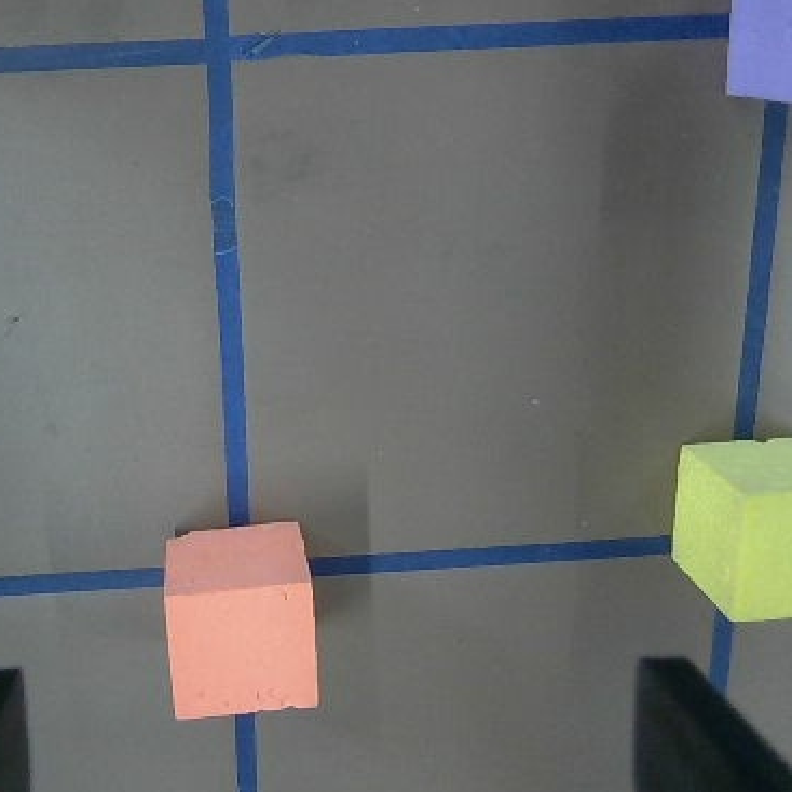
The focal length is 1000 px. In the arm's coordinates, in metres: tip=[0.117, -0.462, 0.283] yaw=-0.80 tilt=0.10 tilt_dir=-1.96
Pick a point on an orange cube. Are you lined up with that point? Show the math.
Orange cube: pixel (238, 583)
Where the gripper would land: (250, 322)
Error right in the image ≈ -0.010 m
Error up in the image ≈ -0.099 m
Image right, in the arm's axes = (cos(yaw), sin(yaw)) = (cos(-0.80), sin(-0.80)) = (0.697, -0.717)
Image up, in the arm's axes = (-sin(yaw), cos(yaw)) = (0.717, 0.697)
Move = error right × image right + error up × image up = -0.010 × (0.697, -0.717) + (-0.099) × (0.717, 0.697) = (-0.078, -0.062) m
Target = tip + move = (0.117, -0.462) + (-0.078, -0.062) = (0.039, -0.524) m
Distance to move = √((-0.078)² + (-0.062)²) = 0.100 m
Lined up (within 0.02 m)? 0.100 ≥ 0.02, so no
